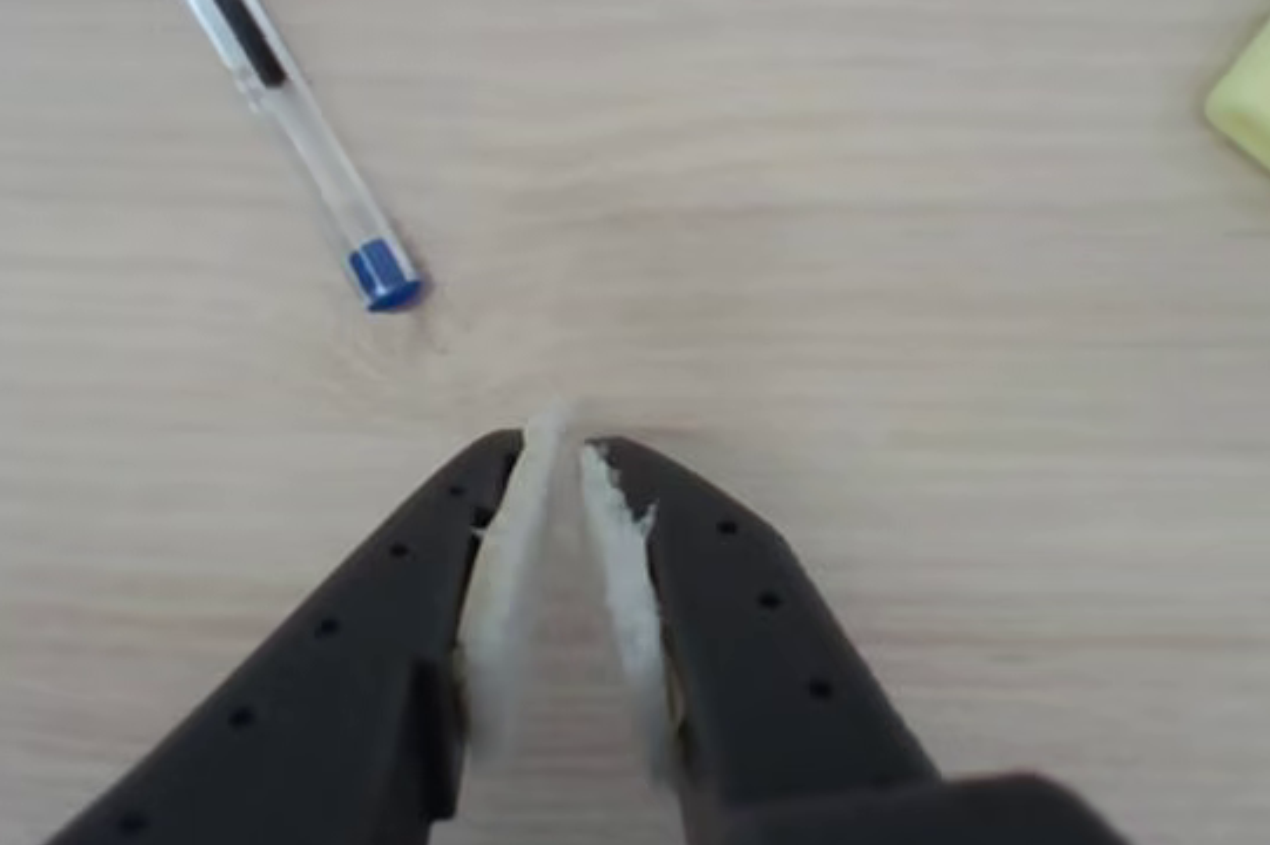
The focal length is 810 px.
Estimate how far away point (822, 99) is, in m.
0.126
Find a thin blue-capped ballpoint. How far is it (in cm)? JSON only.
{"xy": [247, 48], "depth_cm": 13.4}
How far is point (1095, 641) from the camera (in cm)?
11.7
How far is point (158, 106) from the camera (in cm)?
13.7
